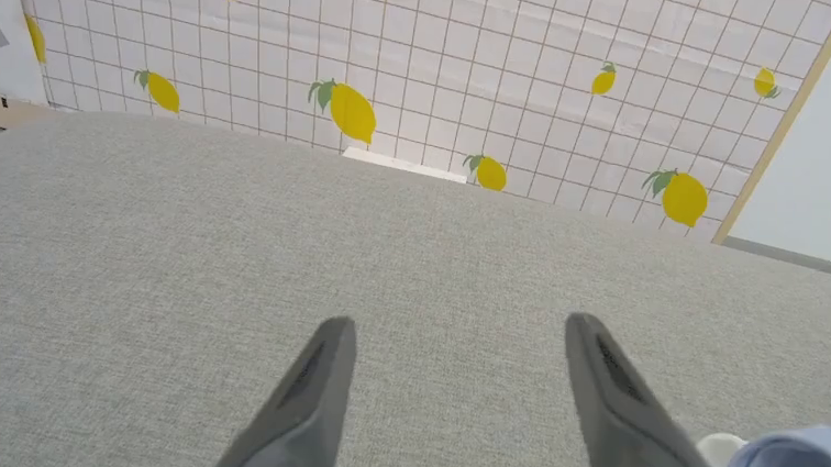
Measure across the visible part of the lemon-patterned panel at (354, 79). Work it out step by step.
Physical size ~ 126.8 cm
Endpoints: (44, 79), (813, 79)
Apparent size = 813 - 44 = 769 px
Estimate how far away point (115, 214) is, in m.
0.303
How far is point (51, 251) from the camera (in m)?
0.270
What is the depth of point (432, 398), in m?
0.236
